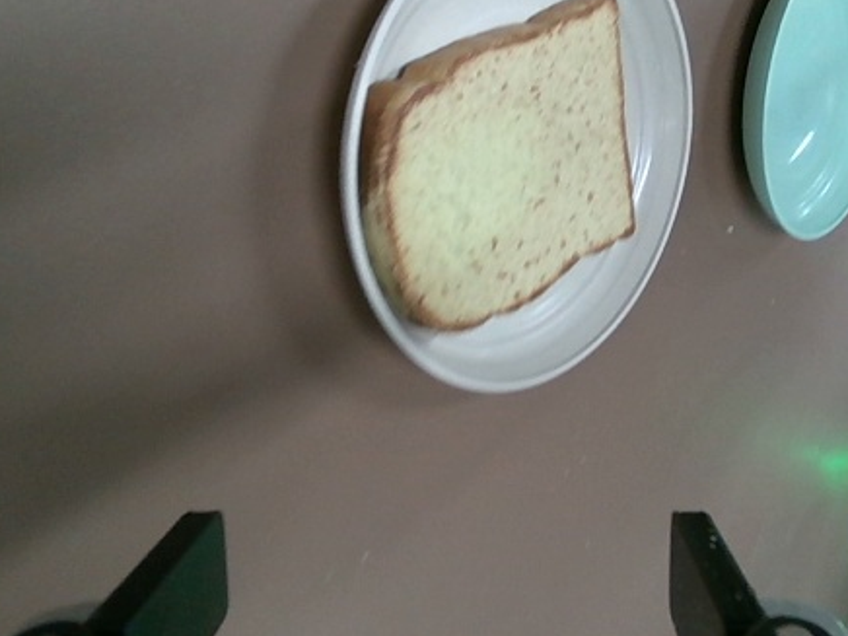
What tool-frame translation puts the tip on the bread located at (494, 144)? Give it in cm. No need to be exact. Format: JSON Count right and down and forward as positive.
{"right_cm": 1, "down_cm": -9, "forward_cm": 14}
